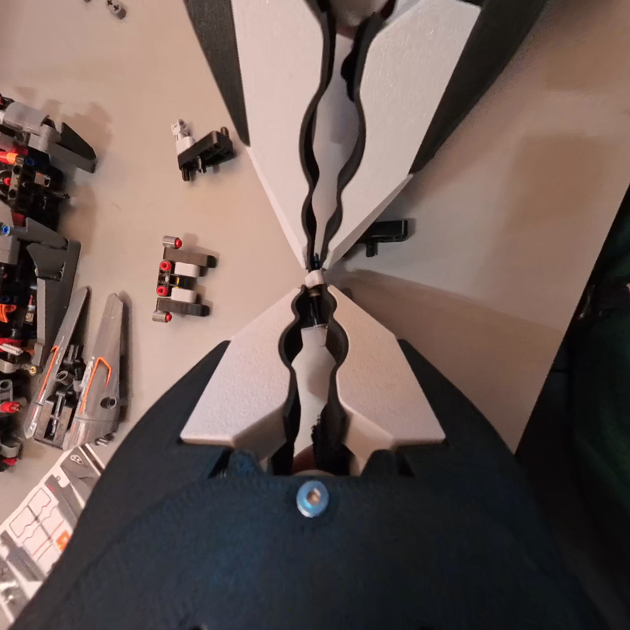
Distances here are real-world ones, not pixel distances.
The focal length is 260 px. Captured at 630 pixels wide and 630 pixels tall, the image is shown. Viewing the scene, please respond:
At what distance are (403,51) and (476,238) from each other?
10.3 cm

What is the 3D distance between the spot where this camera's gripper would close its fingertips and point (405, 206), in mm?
71

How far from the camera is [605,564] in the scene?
0.17 metres

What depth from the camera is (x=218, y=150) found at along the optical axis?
165mm

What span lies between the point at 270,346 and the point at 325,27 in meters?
0.09

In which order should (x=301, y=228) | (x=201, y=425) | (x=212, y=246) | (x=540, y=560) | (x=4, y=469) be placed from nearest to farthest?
(x=540, y=560) < (x=201, y=425) < (x=301, y=228) < (x=212, y=246) < (x=4, y=469)

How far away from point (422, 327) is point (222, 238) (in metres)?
0.14

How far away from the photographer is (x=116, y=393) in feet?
0.60

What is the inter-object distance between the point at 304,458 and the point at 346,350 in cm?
5.2

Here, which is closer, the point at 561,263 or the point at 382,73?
the point at 382,73

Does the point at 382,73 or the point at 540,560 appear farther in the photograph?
the point at 382,73

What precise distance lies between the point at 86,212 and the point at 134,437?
215mm

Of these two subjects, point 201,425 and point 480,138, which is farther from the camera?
point 480,138

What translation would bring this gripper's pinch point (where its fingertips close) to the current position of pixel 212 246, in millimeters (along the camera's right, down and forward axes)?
(-70, -31, 27)

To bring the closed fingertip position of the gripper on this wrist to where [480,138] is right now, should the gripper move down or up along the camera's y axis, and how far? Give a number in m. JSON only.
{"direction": "up", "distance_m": 0.082}

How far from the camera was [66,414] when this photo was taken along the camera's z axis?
7.04 inches

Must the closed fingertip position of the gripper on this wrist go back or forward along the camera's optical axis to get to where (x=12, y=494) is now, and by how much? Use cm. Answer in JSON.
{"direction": "forward", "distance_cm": 6.3}

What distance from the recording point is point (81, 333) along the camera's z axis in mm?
200

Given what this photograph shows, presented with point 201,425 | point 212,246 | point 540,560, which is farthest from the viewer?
point 212,246

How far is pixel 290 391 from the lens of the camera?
0.07 m

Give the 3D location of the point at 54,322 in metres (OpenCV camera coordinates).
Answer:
(-0.193, 0.005, 0.197)

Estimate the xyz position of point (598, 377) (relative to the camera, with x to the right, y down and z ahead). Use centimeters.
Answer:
(13.9, 3.1, 13.0)

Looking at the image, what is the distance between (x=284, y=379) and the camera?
7.9 centimetres

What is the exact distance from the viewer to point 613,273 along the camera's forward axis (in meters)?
0.13

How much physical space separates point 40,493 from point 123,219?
0.23 metres

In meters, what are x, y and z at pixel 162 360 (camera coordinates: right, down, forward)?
(-0.108, 0.032, 0.187)

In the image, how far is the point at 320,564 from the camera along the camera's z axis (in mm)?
42
